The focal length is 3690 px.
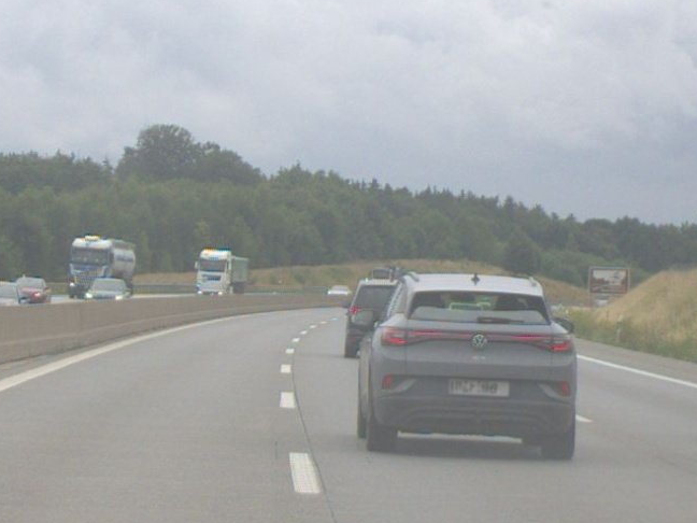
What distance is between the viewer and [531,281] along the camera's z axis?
102ft

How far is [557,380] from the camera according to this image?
30295 millimetres

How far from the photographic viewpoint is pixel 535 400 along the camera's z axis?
30351 millimetres

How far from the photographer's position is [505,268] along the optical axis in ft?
101
